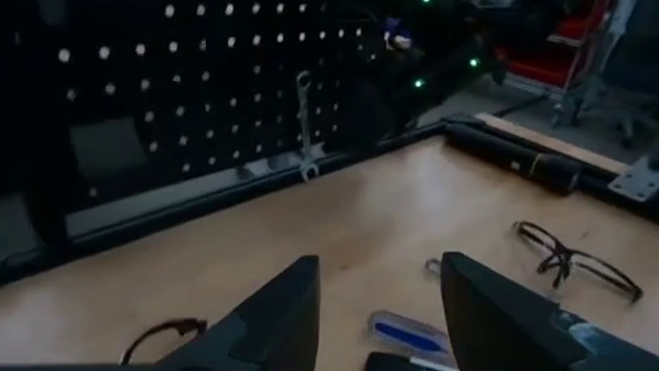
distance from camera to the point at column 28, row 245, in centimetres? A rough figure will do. 42 cm
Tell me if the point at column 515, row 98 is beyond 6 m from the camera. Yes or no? No
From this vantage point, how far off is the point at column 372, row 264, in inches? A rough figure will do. 18 in
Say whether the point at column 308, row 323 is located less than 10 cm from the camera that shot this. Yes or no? Yes
